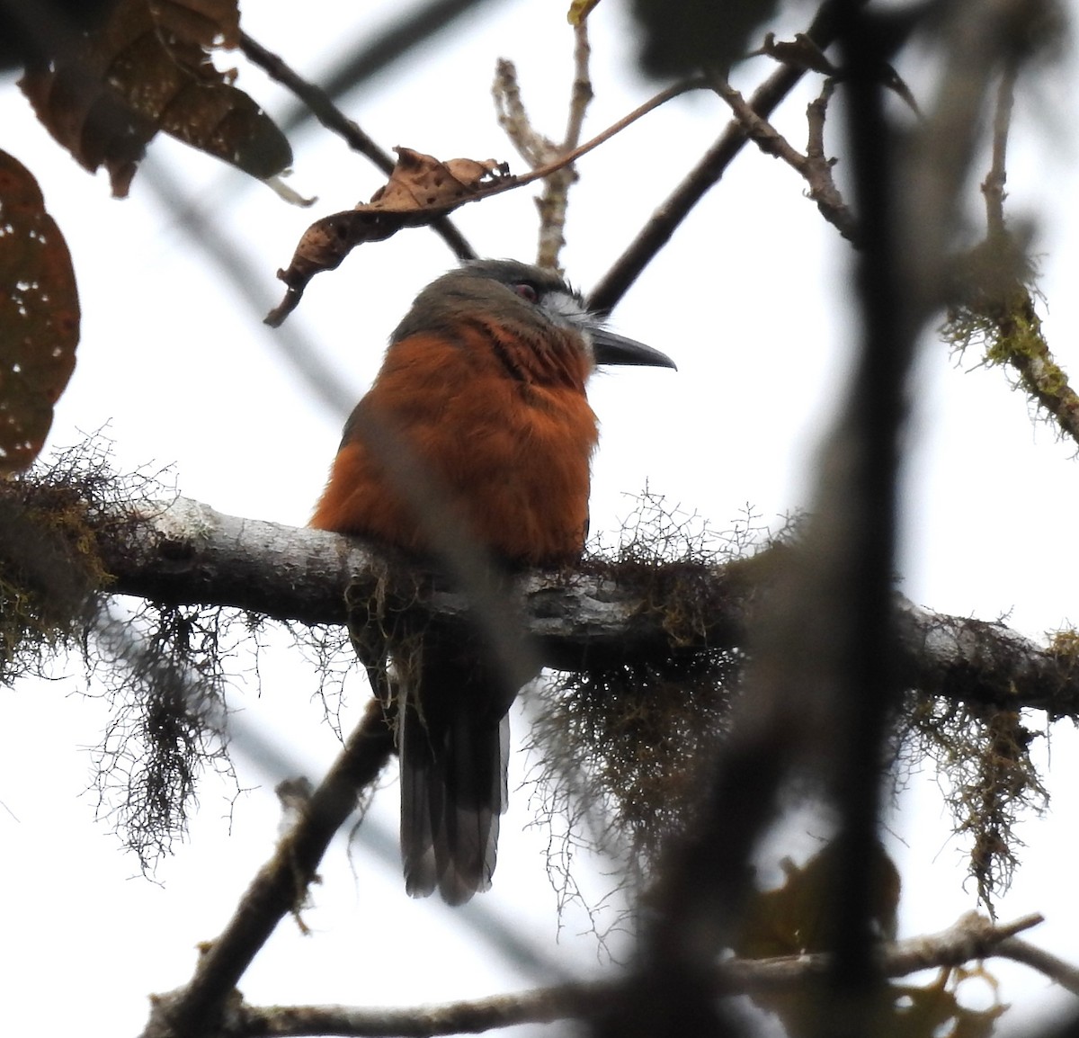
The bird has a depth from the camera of 0.72 m.
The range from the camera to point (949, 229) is 0.34 m.
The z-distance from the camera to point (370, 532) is 0.70 m.
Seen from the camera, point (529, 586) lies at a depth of 0.69 m.
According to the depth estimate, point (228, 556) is 0.65 m from the camera.
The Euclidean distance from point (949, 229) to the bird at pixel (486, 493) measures 0.39 m.
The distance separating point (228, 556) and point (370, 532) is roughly 0.06 m.
